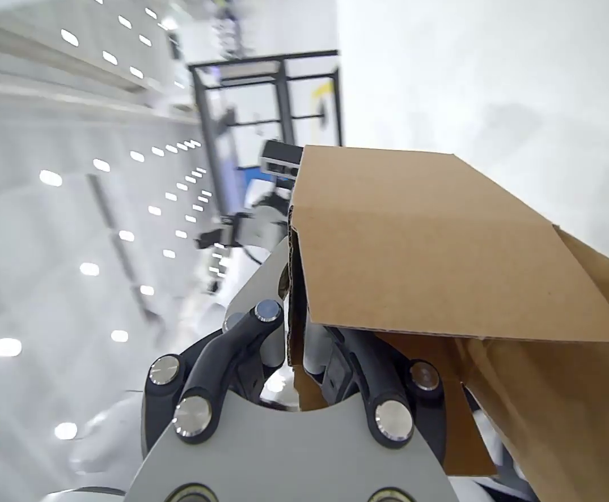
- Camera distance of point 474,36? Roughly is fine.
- around 0.2 meters
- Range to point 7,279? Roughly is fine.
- around 3.0 meters
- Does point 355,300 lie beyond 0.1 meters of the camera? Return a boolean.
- false
